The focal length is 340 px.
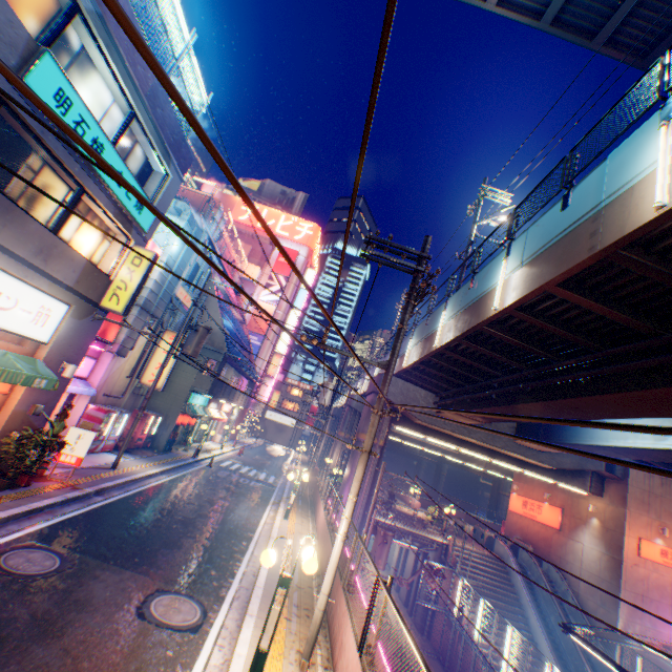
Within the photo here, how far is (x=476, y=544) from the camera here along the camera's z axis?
2617cm

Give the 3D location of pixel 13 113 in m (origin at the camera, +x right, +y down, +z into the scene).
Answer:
(-6.90, -4.75, 7.18)

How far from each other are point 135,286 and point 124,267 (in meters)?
0.86

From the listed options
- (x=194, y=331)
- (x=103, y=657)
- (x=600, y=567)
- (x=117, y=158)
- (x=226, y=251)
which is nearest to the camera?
(x=103, y=657)

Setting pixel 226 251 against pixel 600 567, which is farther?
pixel 226 251

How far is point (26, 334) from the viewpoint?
9.27 meters

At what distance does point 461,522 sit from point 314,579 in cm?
2203

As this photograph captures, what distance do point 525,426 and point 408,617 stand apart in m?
16.7

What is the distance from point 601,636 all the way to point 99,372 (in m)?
23.5

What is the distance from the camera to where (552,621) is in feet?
68.5

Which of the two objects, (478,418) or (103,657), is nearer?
(103,657)

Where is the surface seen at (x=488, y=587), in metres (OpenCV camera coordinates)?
(9.82, 16.16, 21.59)

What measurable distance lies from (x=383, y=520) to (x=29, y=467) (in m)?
21.1

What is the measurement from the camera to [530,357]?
13180 mm

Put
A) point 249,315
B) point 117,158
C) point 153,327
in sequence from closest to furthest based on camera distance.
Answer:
point 117,158, point 153,327, point 249,315

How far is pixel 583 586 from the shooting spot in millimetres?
22344

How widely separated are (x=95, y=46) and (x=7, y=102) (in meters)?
3.12

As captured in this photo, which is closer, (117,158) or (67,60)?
(67,60)

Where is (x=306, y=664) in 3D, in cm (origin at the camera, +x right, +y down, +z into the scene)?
(-57, 626, 641)

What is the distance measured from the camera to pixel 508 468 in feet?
121

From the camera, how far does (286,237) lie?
4991 centimetres

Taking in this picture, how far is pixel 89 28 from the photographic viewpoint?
26.7ft

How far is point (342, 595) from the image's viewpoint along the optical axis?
7.73 m
